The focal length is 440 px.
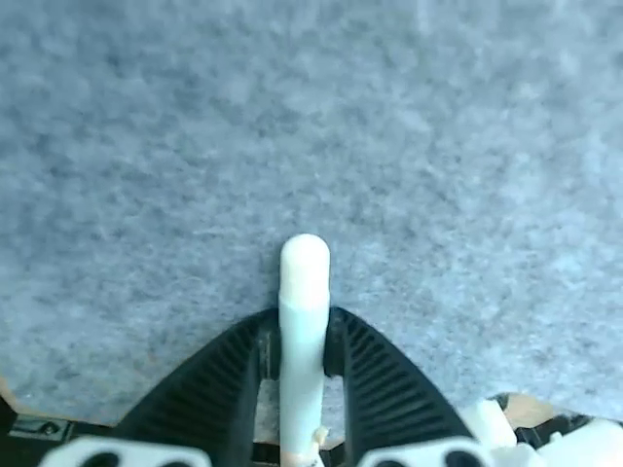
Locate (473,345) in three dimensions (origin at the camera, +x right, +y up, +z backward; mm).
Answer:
(45, -33, -131)

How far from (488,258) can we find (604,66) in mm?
50

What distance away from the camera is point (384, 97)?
0.289 ft

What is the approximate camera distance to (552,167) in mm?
102

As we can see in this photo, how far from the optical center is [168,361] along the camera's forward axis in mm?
119

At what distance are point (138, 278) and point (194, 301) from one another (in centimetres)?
1.4

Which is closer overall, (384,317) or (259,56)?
(259,56)

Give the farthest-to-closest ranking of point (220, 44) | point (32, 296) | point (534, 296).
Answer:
point (534, 296)
point (32, 296)
point (220, 44)

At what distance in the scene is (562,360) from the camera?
0.461 ft

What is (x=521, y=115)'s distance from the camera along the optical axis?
9.4 centimetres

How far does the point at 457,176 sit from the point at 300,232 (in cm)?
3.8

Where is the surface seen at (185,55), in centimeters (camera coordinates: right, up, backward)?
(-2.5, 3.2, -8.0)

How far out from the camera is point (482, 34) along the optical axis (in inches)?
3.31

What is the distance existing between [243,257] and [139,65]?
46 millimetres

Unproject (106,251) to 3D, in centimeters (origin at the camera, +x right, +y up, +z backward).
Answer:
(-4.9, -0.4, -9.9)

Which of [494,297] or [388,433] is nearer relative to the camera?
[388,433]

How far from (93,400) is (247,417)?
0.06 m

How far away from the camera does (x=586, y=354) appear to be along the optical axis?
0.14m

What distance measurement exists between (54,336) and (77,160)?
0.05 meters

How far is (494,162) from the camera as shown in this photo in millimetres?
99

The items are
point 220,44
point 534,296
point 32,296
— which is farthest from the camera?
point 534,296

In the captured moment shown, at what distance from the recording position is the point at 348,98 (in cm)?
8.7
